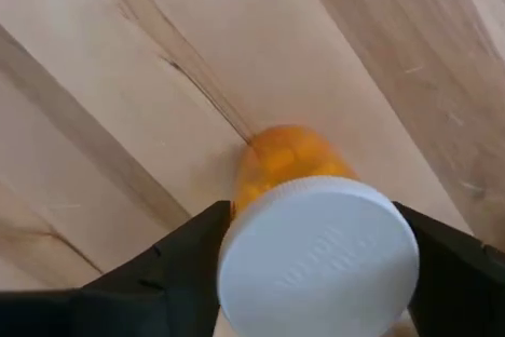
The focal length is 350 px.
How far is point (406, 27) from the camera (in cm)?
12.4
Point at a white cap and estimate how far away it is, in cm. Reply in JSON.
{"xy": [319, 271], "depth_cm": 7.5}
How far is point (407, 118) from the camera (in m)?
0.135
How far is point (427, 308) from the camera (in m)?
0.081
